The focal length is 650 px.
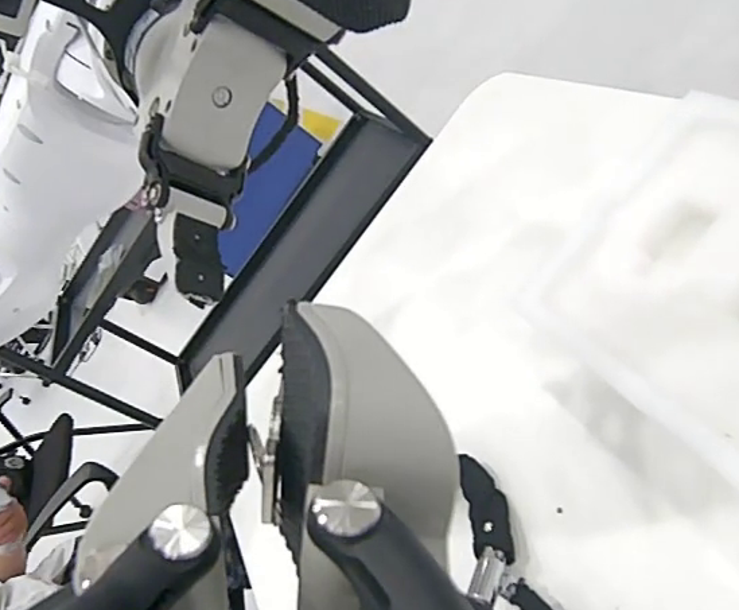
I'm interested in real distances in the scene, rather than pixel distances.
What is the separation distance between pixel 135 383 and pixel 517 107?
265.3 centimetres

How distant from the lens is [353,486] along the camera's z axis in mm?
88

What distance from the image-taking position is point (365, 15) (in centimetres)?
22.3

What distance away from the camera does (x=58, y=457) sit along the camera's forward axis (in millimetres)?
2011

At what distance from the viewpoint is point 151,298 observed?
3.236 meters

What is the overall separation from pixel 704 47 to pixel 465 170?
1.012 metres

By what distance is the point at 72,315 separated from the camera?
4.237 feet

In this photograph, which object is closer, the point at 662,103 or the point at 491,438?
the point at 491,438

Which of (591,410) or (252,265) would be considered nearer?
(591,410)

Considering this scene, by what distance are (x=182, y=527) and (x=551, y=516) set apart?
423mm

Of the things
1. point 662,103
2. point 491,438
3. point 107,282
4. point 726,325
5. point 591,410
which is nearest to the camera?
point 726,325

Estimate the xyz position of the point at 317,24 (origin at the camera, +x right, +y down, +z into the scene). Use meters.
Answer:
(-0.021, -0.104, 0.244)

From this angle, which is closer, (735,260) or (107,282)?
(735,260)

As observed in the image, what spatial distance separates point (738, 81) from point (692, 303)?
44.61 inches

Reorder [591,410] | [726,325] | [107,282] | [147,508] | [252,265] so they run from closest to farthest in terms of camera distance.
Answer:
[147,508]
[726,325]
[591,410]
[107,282]
[252,265]

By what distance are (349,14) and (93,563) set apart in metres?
0.198

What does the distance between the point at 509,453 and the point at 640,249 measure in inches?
7.01

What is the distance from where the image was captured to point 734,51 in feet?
4.555

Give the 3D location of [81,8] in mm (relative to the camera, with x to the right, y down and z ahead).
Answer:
(-136, -139, 291)

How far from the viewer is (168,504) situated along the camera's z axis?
8.9 centimetres

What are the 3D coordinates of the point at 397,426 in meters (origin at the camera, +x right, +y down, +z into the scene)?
(0.003, 0.018, 0.097)

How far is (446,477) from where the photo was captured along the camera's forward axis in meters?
0.096

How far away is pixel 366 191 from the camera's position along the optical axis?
135.1 centimetres
